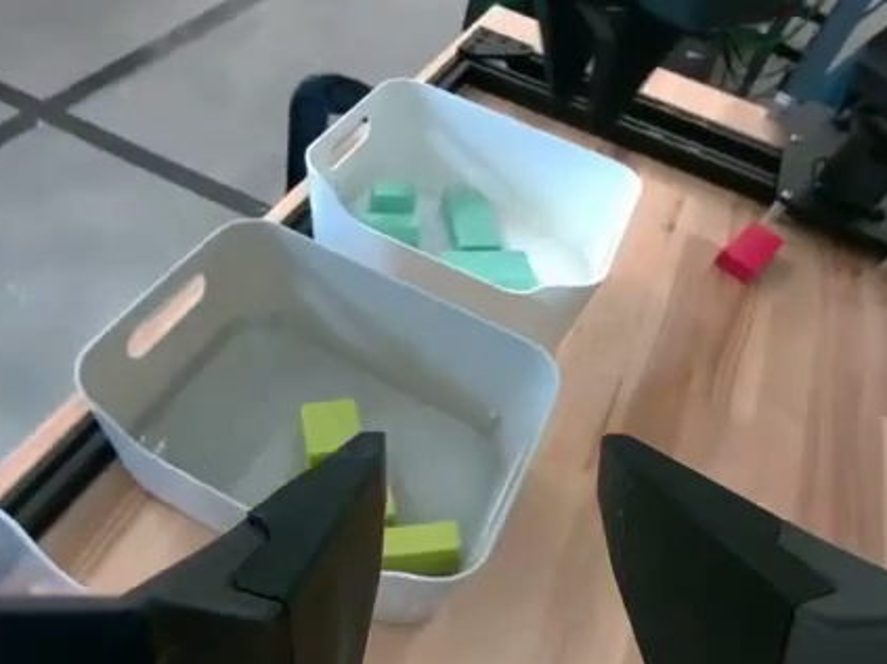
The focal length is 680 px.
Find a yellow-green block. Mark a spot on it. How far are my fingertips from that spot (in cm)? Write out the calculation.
Where the fingertips would meet: at (505, 468), depth ≈ 11.0 cm
Yellow-green block: at (328, 415), depth ≈ 35.6 cm
Forward = object depth − fingertip depth = 35.6 − 11.0 = 24.6 cm
Right of the fingertips ≈ -7.0 cm
Down from the fingertips ≈ 1.6 cm
Total distance = √(forward² + right² + down²) = √(24.6² + (-7.0)² + 1.6²) = 25.6 cm
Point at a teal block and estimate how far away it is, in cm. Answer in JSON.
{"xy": [468, 210], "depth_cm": 51.0}
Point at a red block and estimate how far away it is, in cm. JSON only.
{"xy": [747, 252], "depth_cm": 54.4}
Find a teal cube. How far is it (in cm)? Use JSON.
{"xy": [393, 193], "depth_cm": 47.9}
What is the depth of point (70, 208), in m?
1.680
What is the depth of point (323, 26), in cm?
251.5
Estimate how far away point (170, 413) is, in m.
0.371
